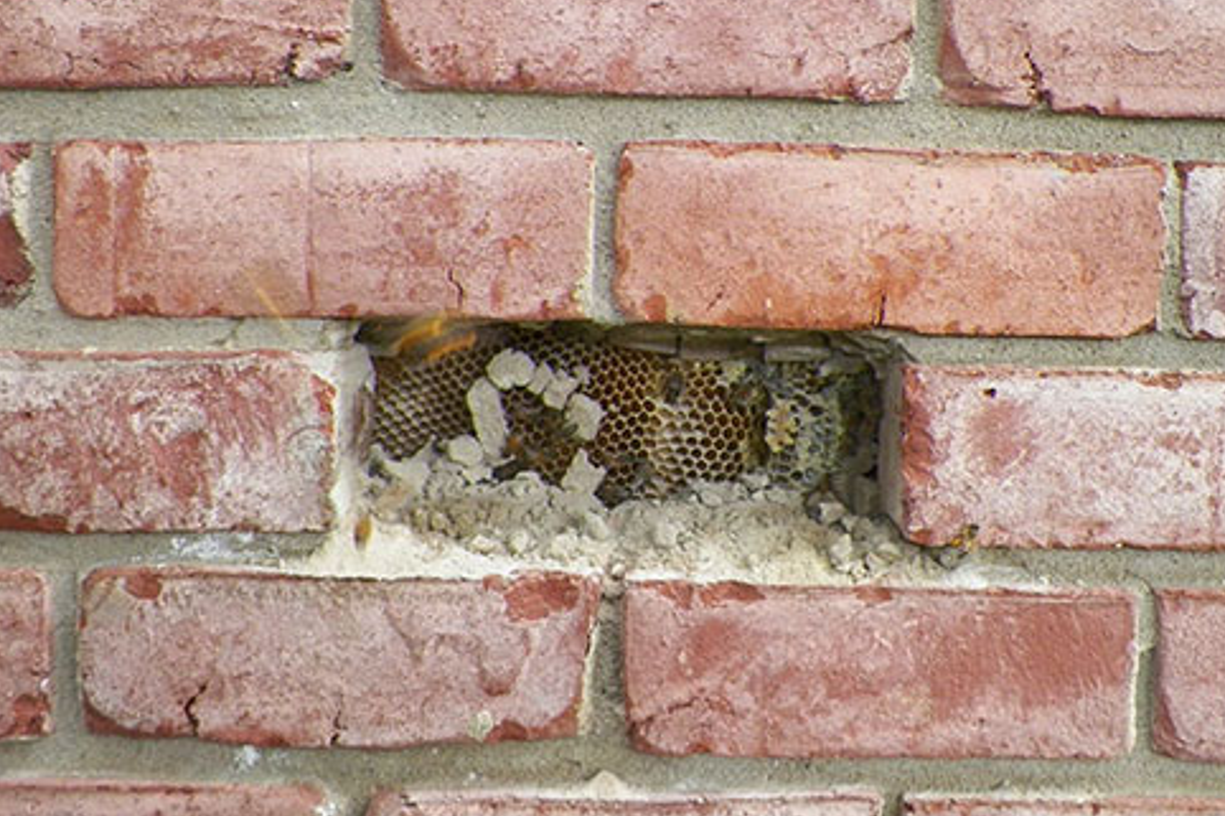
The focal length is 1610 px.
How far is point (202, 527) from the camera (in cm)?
58.9
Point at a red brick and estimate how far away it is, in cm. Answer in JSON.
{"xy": [885, 240], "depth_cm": 59.0}
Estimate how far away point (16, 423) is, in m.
0.585
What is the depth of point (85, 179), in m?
0.582
